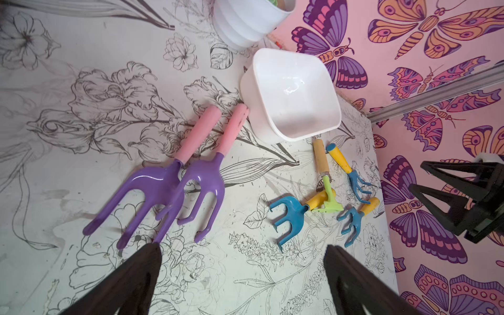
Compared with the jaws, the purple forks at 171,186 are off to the left.
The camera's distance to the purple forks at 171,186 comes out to 9 inches.
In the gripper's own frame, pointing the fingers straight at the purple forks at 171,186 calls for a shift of 4 inches to the left and 2 inches down.
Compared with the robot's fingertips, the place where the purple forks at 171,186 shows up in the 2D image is higher.
